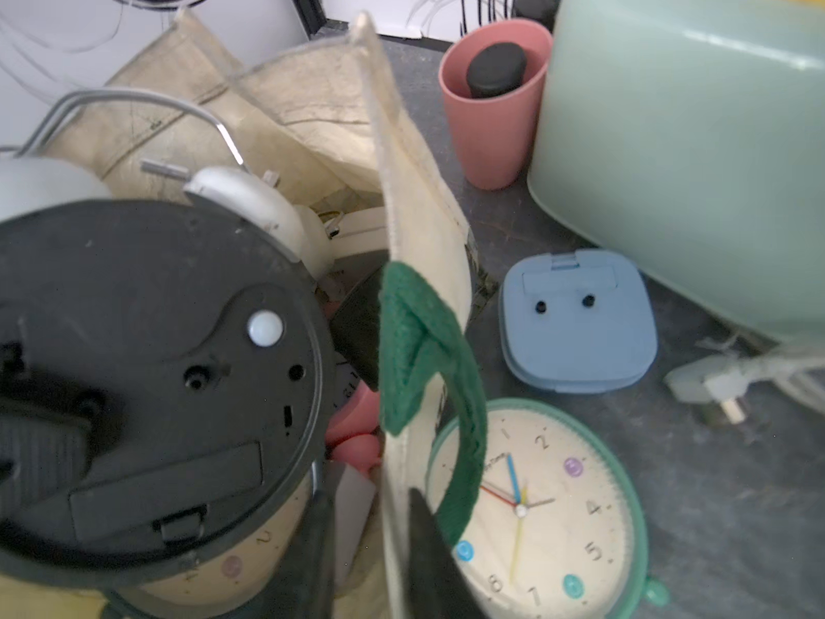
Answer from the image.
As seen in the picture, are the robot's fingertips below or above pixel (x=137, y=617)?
Above
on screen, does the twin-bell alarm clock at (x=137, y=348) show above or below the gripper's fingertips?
Above
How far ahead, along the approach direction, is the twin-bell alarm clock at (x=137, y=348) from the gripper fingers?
20 millimetres
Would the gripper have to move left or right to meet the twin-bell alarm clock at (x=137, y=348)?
Left
